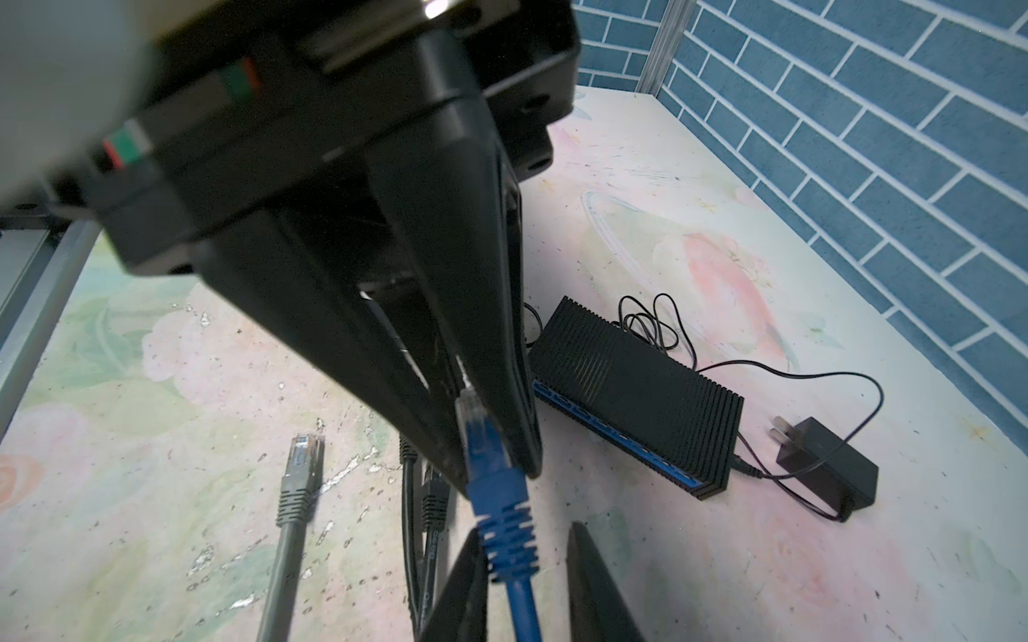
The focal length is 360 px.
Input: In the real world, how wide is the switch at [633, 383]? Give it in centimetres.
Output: 7.1 cm, roughly.
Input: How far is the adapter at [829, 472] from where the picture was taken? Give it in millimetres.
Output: It's roughly 242 mm from the lens.
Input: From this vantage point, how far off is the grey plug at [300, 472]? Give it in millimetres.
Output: I'd say 186 mm.
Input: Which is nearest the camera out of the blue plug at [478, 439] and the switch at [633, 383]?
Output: Going with the blue plug.
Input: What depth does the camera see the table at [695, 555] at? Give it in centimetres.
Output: I'd estimate 21.5 cm.
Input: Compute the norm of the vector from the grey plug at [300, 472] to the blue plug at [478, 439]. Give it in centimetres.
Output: Just about 14.7 cm.
